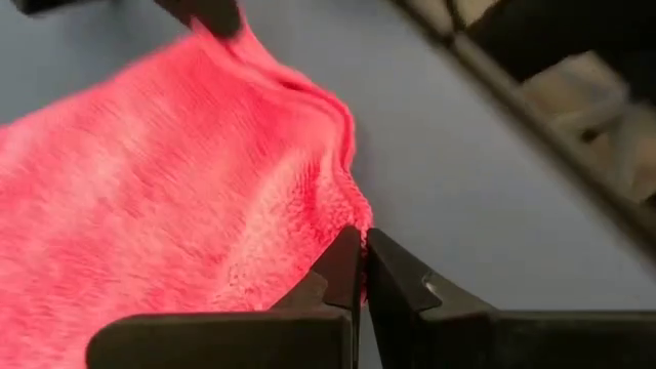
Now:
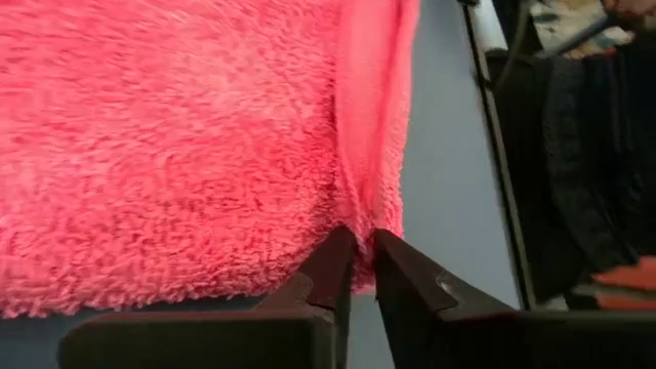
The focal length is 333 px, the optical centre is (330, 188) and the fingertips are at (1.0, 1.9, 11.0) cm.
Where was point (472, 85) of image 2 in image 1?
[427, 51]
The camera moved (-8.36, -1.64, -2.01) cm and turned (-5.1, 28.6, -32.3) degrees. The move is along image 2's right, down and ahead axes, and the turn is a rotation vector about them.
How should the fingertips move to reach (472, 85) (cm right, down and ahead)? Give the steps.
Match in image 1: (427, 51)
Lens distortion: small
Corrected for the turn = (427, 51) rotated by (5.1, -28.6, 32.3) degrees = (331, 53)
Parallax in x = 331 - 472 = -141 px
Pixels from centre = 331 - 330 = 1 px
Depth = (focal length × move right - pixels from centre × move ahead) / parallax = (333 × (-8.36) - 1 × (-2.01)) / (-141) = (-2783.88 - (-2.01)) / (-141) = -2781.87 / (-141) = 19.7 cm
Right of the camera = (x - centre x) × depth / focal length = (472 - 330) × 19.7 / 333 = 8.4 cm
Down from the camera = (y - centre y) × depth / focal length = (85 - 188) × 19.7 / 333 = -6.1 cm
Offset = (right, down, depth) - fingertips = (8.4, -6.1, 19.7) - (1.0, 1.9, 11.0) = (7.4, -8.0, 8.7) cm
If I closed now, would that point be between the fingertips? no
